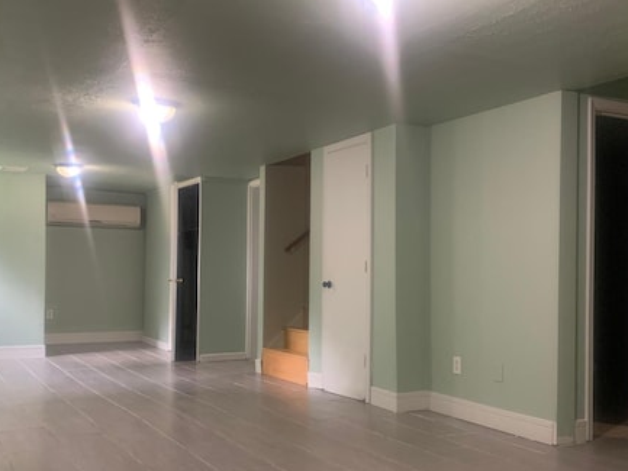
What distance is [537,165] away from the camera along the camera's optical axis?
4.15 metres

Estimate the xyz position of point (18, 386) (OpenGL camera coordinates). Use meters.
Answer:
(-2.50, -1.27, -5.63)

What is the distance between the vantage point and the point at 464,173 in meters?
4.72

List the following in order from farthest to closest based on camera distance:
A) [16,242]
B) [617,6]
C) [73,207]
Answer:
[73,207]
[16,242]
[617,6]

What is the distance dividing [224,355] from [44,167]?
279 centimetres

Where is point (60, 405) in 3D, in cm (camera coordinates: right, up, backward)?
(-185, -123, -485)

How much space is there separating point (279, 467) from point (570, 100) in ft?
8.65

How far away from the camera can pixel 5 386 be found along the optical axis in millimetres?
5626

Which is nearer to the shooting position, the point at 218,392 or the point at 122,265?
the point at 218,392

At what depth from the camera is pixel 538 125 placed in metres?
4.16

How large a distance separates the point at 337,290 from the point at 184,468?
251 cm

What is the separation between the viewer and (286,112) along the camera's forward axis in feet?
15.1

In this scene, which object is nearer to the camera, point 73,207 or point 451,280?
point 451,280

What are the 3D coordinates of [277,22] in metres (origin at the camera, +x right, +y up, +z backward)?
(-0.15, 0.89, -2.92)

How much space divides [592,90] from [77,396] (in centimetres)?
421

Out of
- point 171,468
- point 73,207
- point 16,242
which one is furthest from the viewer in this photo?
point 73,207

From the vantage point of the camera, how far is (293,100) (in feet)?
14.0

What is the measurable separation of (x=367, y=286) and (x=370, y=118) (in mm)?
1248

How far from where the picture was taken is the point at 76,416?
4463 millimetres

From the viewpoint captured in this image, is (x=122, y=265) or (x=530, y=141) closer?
(x=530, y=141)

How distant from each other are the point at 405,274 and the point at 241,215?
336cm

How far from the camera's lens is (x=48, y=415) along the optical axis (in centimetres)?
449

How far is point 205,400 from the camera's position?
16.9 ft
